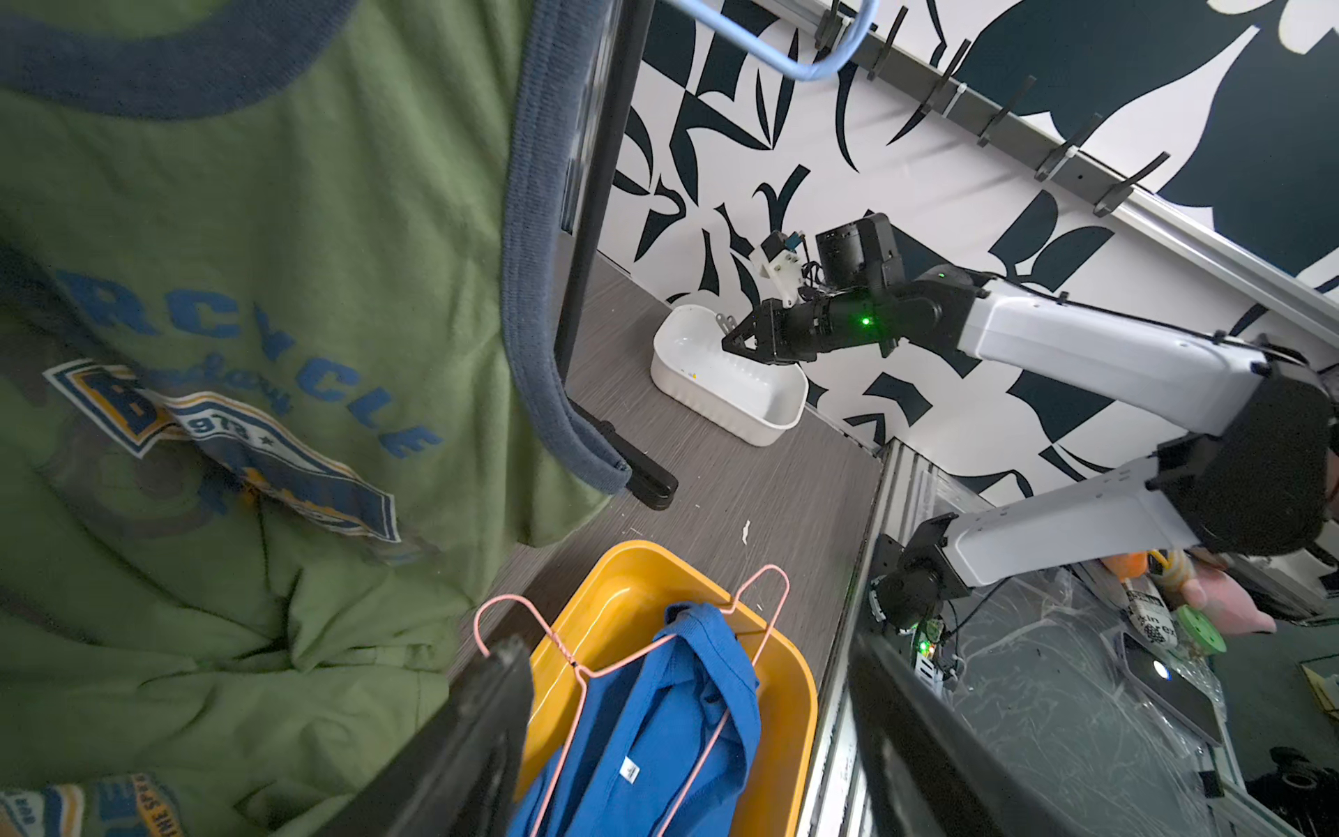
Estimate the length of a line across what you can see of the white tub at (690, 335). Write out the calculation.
True size ≈ 25.9 cm
Opposite edges: (657, 332), (798, 422)
Size in pixels = √((798 - 657)² + (422 - 332)²) = 167 px
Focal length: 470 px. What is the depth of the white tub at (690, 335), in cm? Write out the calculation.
Depth = focal length · true size / size in pixels = 470 · 25.9 / 167 = 72.9 cm
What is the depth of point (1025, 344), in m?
0.396
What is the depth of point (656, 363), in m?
0.693
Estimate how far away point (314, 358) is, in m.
0.190
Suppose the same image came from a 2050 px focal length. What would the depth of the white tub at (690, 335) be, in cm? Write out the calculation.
Depth = focal length · true size / size in pixels = 2050 · 25.9 / 167 = 317.9 cm
